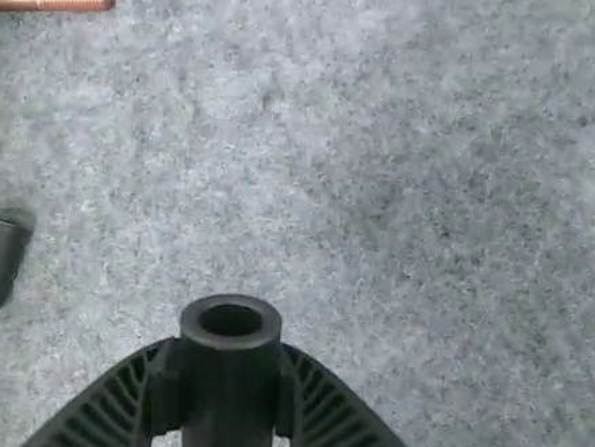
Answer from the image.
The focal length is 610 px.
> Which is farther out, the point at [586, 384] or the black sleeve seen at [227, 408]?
the point at [586, 384]
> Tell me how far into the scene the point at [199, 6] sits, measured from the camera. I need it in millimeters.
243 mm
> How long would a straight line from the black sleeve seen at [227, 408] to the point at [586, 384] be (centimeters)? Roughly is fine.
13 cm
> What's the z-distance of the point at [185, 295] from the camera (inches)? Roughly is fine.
9 in
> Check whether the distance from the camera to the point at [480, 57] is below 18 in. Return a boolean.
true
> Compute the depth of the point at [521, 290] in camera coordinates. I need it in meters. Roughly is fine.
0.20 m
